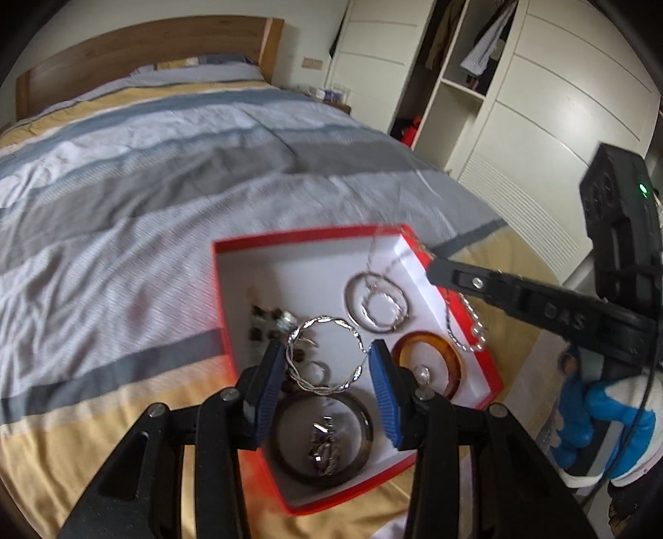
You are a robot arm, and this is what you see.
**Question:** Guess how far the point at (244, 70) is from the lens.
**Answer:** roughly 100.4 cm

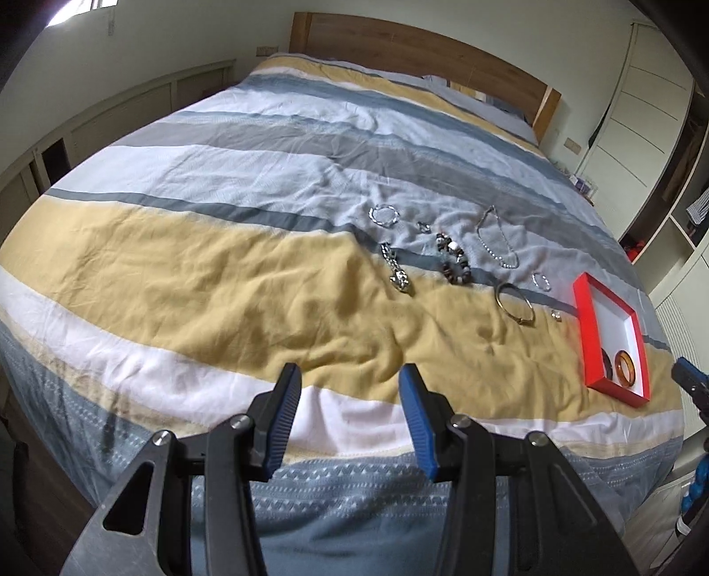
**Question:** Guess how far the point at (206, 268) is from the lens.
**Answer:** roughly 25.1 cm

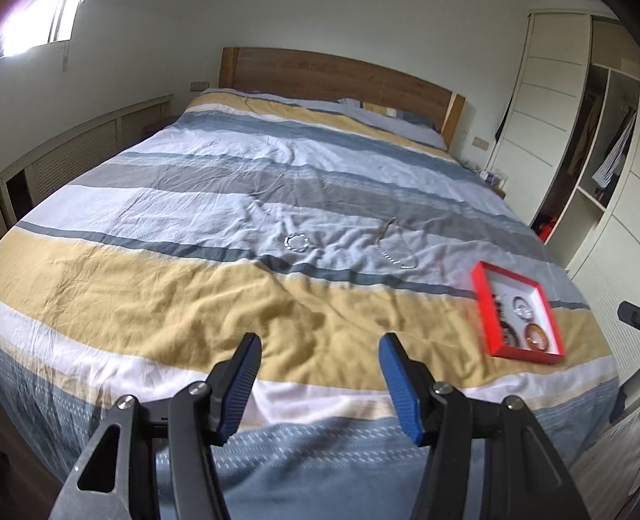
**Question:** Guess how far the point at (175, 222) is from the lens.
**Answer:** roughly 41.1 cm

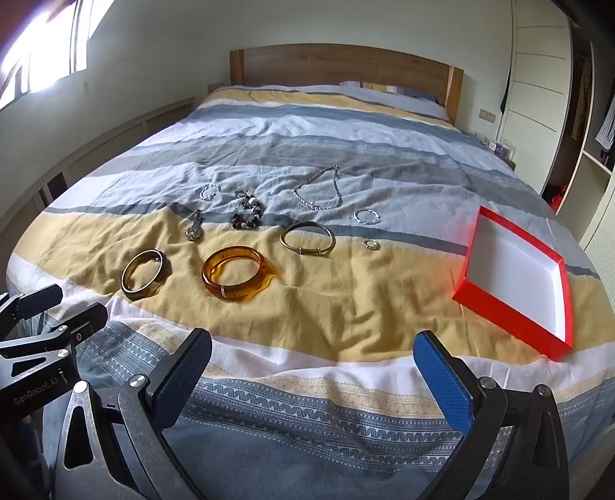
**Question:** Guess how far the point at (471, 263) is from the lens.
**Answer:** roughly 29.1 cm

